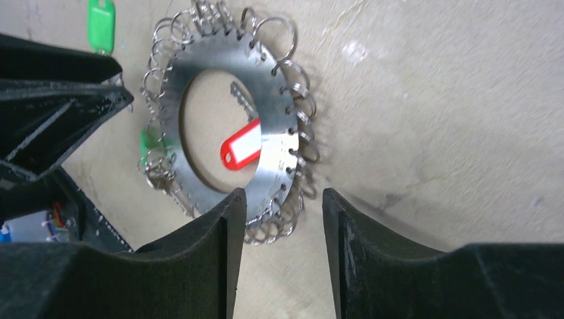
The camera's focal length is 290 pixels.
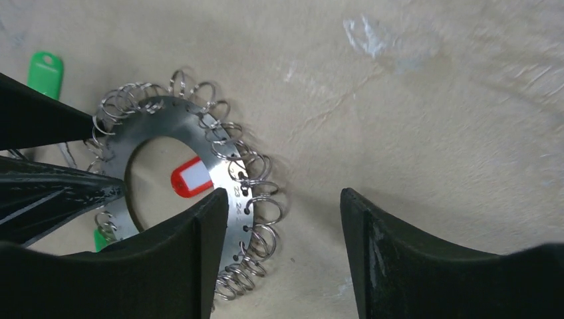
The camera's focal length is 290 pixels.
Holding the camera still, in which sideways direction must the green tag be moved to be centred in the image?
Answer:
right
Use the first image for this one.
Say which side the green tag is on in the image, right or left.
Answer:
left
